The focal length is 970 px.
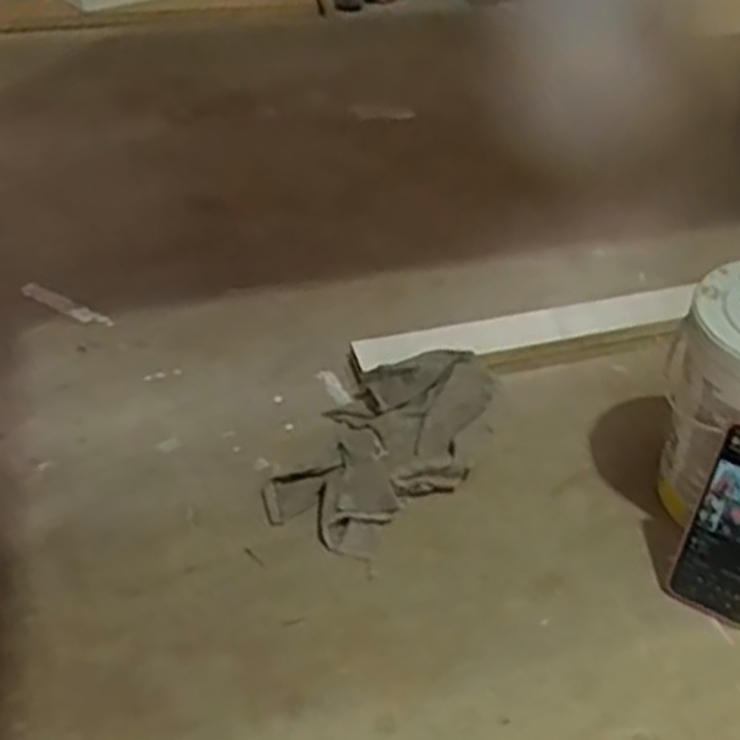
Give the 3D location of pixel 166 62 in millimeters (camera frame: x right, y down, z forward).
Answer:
(-316, -480, 1604)

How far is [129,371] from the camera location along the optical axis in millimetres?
1040

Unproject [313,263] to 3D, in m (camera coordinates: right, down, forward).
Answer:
(-0.070, -0.135, 1.272)

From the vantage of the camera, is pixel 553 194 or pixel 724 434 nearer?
pixel 724 434

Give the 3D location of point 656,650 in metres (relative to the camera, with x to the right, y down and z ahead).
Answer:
(0.231, 0.227, 0.754)

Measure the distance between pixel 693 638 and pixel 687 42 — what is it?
51.98 inches

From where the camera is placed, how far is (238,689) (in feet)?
2.421

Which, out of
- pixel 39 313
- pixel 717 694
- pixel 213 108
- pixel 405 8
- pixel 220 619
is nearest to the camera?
pixel 717 694

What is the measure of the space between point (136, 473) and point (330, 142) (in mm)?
698

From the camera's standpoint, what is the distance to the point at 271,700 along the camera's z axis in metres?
0.732

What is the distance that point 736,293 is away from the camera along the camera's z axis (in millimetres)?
784

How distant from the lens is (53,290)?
1176 millimetres

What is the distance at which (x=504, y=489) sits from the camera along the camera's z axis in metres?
0.894

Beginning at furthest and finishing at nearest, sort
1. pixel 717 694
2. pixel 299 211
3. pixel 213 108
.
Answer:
pixel 213 108
pixel 299 211
pixel 717 694

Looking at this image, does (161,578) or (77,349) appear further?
(77,349)

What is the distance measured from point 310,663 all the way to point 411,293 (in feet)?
1.653

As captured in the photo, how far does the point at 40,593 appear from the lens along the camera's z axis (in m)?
0.810

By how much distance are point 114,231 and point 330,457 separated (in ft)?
1.556

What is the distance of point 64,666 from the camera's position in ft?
2.500

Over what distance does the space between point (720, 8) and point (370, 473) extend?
1253 millimetres

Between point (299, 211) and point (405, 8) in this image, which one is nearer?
point (299, 211)

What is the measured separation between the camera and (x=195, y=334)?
1.081 meters

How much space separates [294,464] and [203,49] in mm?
953
